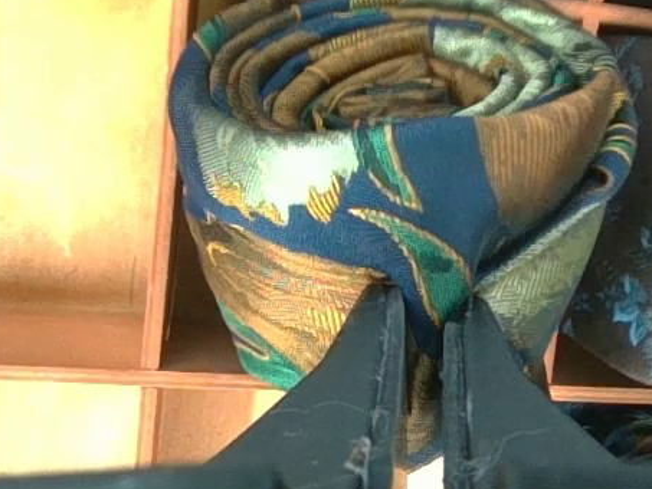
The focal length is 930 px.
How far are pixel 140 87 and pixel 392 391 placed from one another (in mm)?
148

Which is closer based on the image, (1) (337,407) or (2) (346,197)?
(1) (337,407)

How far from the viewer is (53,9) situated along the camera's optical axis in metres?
0.23

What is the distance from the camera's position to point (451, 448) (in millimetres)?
86

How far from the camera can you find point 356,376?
0.346ft

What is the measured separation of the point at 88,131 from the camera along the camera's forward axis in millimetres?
230

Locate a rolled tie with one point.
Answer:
(399, 145)

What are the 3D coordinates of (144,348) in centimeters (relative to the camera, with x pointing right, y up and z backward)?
(-3.6, -2.1, -19.6)

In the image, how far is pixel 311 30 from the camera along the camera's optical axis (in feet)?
0.52

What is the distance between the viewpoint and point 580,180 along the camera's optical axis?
0.462ft

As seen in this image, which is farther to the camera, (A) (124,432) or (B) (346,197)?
(A) (124,432)

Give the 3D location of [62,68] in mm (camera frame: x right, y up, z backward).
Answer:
(-62, 42, -227)

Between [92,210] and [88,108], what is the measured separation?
0.081 ft

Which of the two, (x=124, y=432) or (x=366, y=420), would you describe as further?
(x=124, y=432)

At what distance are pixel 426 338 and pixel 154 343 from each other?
8.7cm

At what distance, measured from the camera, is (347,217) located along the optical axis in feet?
0.42

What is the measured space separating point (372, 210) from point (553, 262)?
31 mm

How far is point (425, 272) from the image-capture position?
0.421 feet
